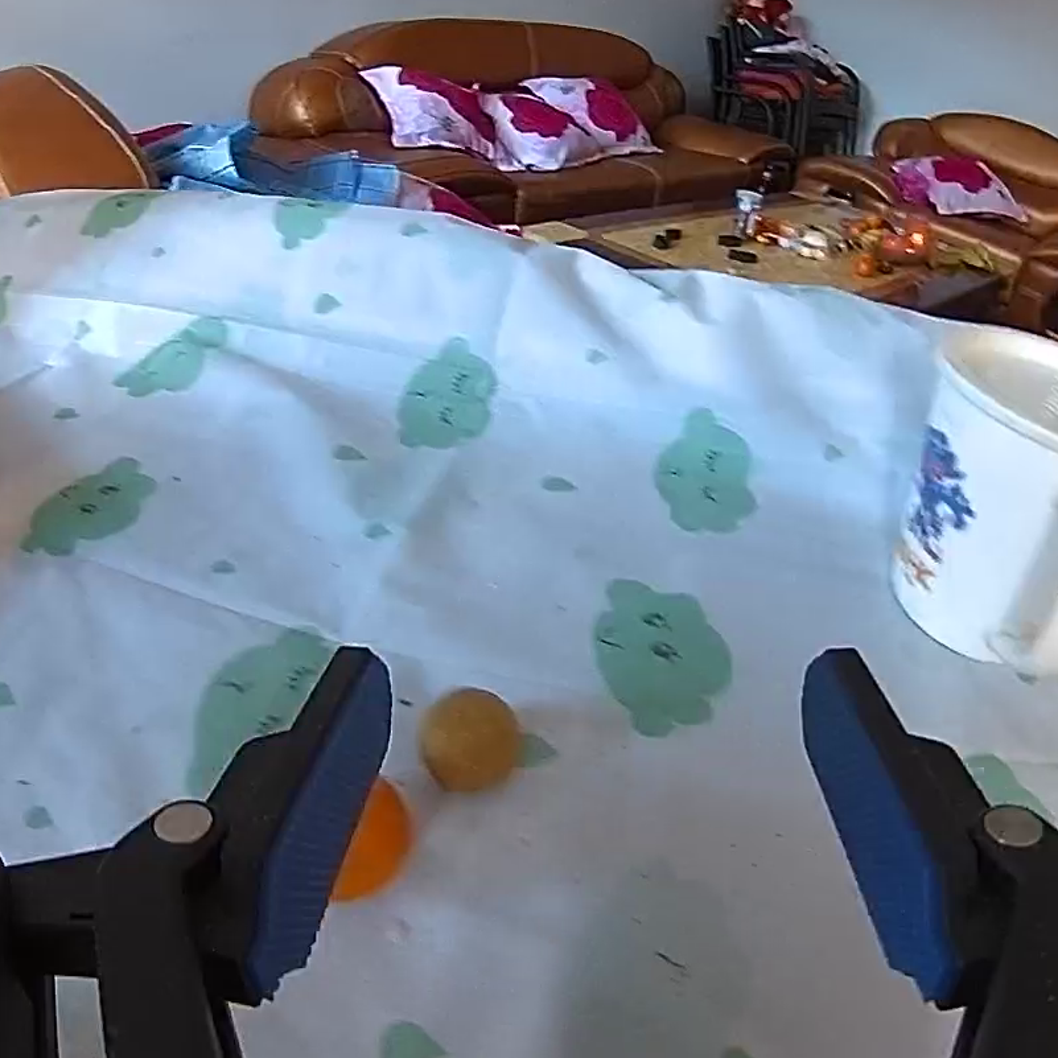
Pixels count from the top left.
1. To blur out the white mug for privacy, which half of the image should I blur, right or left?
right
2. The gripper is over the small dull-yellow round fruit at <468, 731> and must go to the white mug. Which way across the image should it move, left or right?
right
